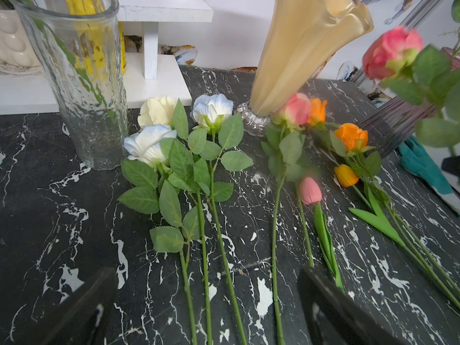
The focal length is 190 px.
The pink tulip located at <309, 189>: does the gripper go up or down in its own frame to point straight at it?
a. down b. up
a
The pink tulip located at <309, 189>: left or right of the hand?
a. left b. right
b
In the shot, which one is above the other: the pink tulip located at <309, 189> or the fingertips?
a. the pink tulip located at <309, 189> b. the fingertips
a
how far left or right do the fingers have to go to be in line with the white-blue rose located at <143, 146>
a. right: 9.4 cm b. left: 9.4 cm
b
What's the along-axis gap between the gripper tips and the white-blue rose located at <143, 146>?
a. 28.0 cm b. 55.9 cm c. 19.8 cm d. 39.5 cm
c
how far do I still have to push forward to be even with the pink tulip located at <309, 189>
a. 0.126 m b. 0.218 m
b
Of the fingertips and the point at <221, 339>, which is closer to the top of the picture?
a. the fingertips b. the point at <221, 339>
a
